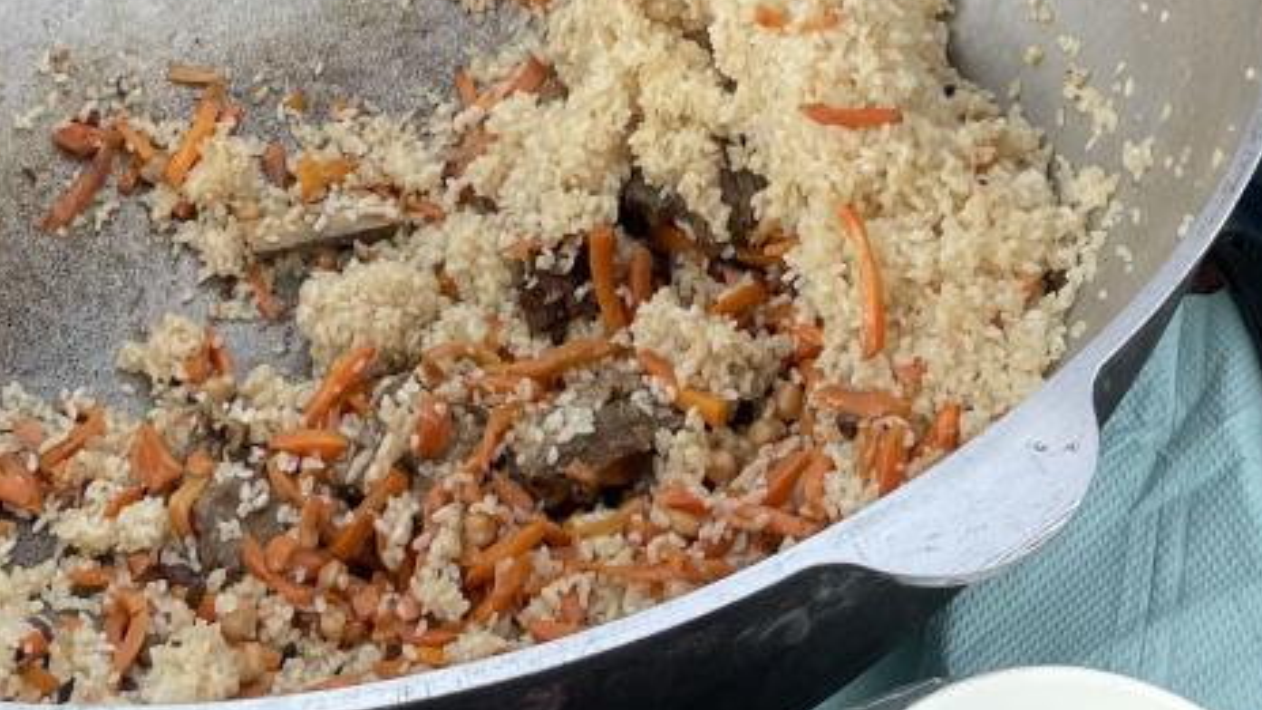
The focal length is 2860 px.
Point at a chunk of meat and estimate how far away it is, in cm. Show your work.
Pixel: (597, 452)
Endpoints: (531, 493), (664, 409)
Span in the image = sqrt((664 - 531)^2 + (493 - 409)^2) = 157 px
Real span ≈ 5.5 cm
Depth = focal length * real span / span in the image = 2860 * 5.5 / 157 = 100.2 cm
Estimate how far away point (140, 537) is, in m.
0.991
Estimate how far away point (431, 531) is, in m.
0.972
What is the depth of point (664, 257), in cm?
110.9
